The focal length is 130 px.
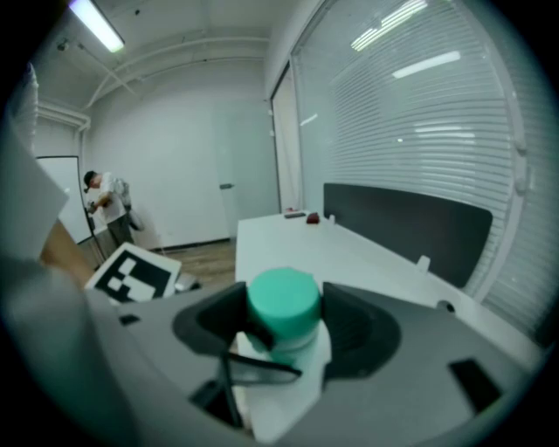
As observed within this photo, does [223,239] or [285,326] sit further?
[223,239]

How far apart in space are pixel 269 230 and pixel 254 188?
4.783 feet

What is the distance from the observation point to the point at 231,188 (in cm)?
199.6

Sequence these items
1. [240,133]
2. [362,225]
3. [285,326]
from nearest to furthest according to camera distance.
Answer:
1. [285,326]
2. [362,225]
3. [240,133]

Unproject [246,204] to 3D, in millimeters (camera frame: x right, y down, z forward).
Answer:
(-573, -262, 2142)

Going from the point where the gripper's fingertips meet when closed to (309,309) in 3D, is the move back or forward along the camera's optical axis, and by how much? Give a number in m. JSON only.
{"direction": "back", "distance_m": 0.031}

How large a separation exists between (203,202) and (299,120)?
6.292 feet

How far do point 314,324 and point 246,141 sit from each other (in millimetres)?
2269

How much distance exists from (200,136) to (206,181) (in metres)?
0.76

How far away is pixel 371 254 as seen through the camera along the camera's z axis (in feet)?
1.55

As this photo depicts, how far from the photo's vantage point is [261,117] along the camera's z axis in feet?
5.83

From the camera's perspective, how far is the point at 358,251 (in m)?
0.51

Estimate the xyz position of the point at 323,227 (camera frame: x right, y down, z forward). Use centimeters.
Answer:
(26.2, 4.4, 78.1)

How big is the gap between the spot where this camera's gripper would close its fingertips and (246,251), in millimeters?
510

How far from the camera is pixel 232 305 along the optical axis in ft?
0.24

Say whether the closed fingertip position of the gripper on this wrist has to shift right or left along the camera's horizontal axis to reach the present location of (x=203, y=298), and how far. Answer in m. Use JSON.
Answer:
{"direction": "left", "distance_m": 0.035}

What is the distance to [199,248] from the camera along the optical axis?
2.17m

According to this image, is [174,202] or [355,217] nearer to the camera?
[355,217]

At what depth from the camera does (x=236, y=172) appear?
1.95 m

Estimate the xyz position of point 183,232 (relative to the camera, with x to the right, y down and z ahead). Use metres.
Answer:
(-1.787, 0.227, 2.085)

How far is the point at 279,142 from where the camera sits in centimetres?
220.5

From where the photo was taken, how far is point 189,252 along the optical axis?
202.6 cm

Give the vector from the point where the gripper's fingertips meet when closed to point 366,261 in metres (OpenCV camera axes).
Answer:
(0.333, 0.104, 0.331)

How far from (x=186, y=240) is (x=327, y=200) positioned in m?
2.50

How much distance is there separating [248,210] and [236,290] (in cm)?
217.1

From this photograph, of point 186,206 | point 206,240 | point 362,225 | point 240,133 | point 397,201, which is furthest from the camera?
point 206,240
